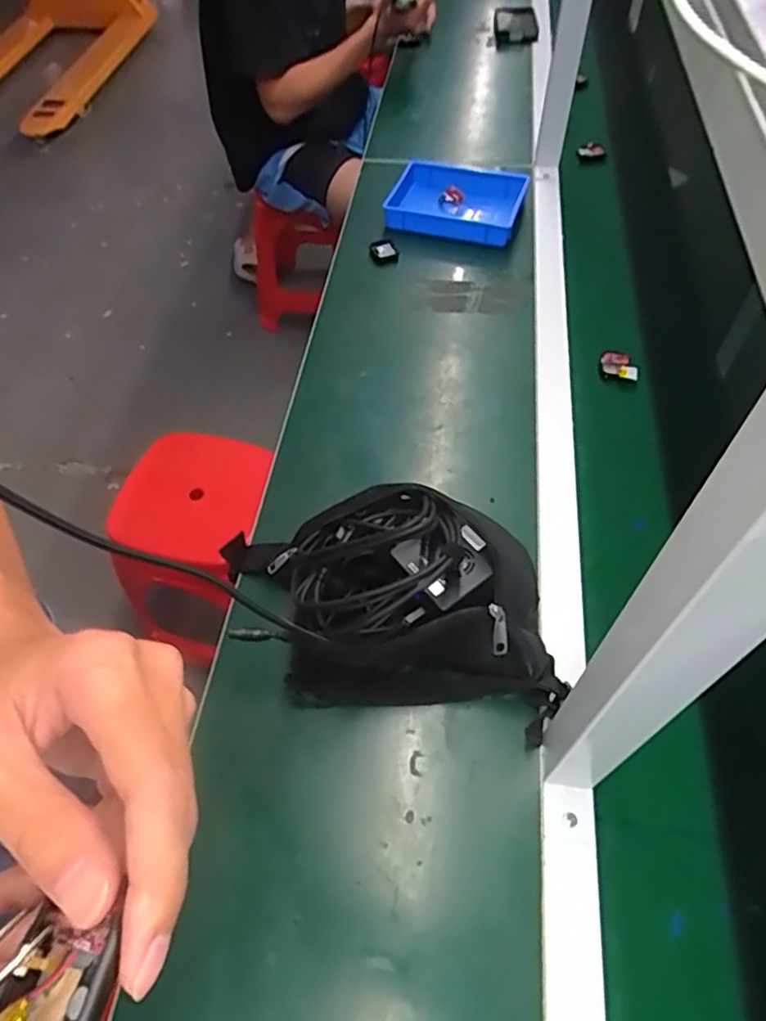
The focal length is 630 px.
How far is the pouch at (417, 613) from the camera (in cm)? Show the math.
Edge pixels: (231, 573), (536, 573)
Real size ~ 27.1 cm
Size in pixels = 536 - 231 = 305 px
Distance = focal length * real size / size in pixels = 630 * 27.1 / 305 = 56.0 cm
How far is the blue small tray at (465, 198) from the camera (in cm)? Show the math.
Edge pixels: (390, 191), (519, 213)
Real size ~ 20.7 cm
Size in pixels = sqrt((519 - 390)**2 + (213 - 191)**2) = 131 px
Distance = focal length * real size / size in pixels = 630 * 20.7 / 131 = 99.5 cm
